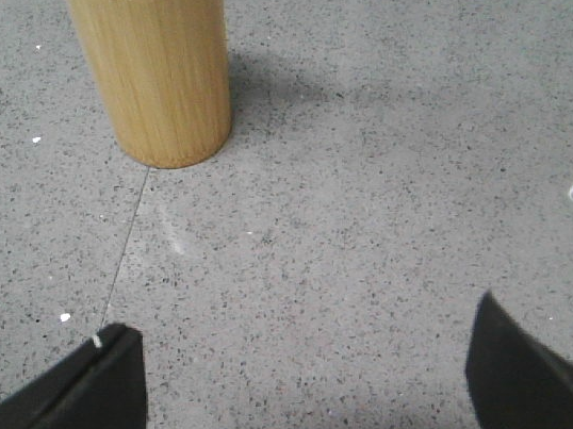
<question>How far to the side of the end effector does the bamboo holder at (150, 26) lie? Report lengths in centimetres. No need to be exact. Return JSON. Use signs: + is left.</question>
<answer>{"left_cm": 7}</answer>
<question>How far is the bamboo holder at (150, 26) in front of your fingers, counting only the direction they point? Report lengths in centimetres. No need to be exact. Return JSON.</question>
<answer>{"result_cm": 17}</answer>
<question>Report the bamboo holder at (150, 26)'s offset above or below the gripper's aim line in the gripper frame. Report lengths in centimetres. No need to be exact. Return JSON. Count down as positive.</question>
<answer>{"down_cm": -7}</answer>
